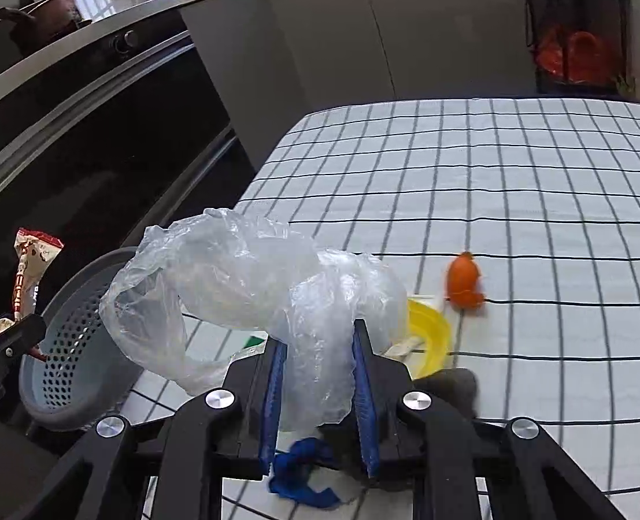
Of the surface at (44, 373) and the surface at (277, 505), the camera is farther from the surface at (44, 373).
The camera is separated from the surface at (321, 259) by 13.5 cm.
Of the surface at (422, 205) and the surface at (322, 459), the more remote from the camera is the surface at (422, 205).
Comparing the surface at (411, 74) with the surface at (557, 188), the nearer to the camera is the surface at (557, 188).
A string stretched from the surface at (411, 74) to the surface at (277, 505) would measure 127.9 cm.
